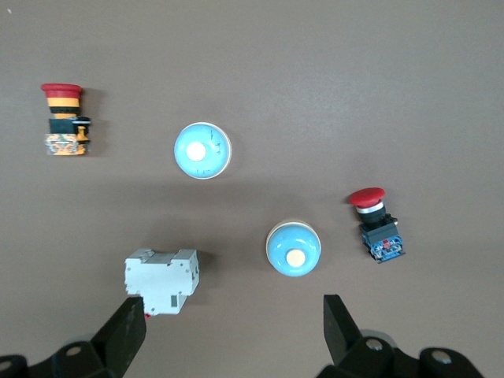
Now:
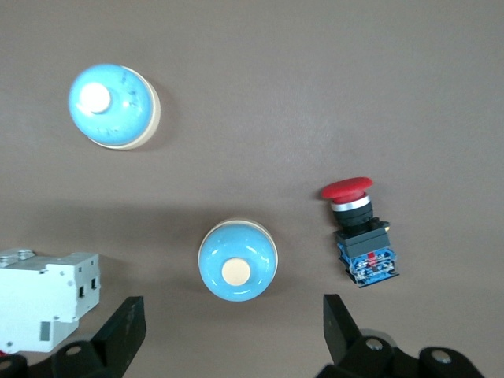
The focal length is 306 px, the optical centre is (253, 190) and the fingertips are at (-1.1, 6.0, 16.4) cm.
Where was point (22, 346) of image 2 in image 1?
[160, 310]
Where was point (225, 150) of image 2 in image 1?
[279, 173]
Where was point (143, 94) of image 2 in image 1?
[223, 142]
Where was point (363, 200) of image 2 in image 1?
[379, 205]
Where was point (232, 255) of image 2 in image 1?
[291, 247]
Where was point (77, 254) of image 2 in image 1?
[184, 251]
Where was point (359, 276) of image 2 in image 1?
[377, 255]
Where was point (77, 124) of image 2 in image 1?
[181, 167]
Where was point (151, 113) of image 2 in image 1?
[228, 154]
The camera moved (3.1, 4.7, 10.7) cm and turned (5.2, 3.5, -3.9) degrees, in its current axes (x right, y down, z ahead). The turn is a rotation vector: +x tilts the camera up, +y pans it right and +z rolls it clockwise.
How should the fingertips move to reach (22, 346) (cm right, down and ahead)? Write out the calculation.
Same point in image 1: (160, 310)
Lens distortion: small
Corrected for the turn = (160, 310) rotated by (-5.2, -3.5, 3.9) degrees = (125, 339)
Parallax in x = 125 - 22 = 103 px
Pixels from centre = 125 - 253 = -128 px
Depth = (focal length * move right - pixels from centre * move ahead) / parallax = (306 * 3.1 - (-128) * 10.7) / 103 = (948.6 - (-1369.6)) / 103 = 2318.2 / 103 = 22.5 cm
Right of the camera: about -17.2 cm
Down from the camera: about 11.6 cm
Offset = (right, down, depth) - fingertips = (-17.2, 11.6, 22.5) - (-1.1, 6.0, 16.4) = (-16.1, 5.6, 6.1) cm
If I closed now, would that point be between the fingertips? no
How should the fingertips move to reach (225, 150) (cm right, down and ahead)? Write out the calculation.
Same point in image 1: (279, 173)
Lens distortion: small
Corrected for the turn = (279, 173) rotated by (-5.2, -3.5, 3.9) degrees = (260, 202)
Parallax in y = 202 - 150 = 52 px
Pixels from centre = 202 - 190 = 12 px
Depth = (focal length * move down - pixels from centre * move ahead) / parallax = (306 * 4.7 - 12 * 10.7) / 52 = (1438.2 - 128.4) / 52 = 1309.8 / 52 = 25.2 cm
Right of the camera = (x - centre x) * depth / focal length = (225 - 253) * 25.2 / 306 = -2.3 cm
Down from the camera = (y - centre y) * depth / focal length = (150 - 190) * 25.2 / 306 = -3.3 cm
Offset = (right, down, depth) - fingertips = (-2.3, -3.3, 25.2) - (-1.1, 6.0, 16.4) = (-1.2, -9.3, 8.8) cm
If I closed now, would that point be between the fingertips? no
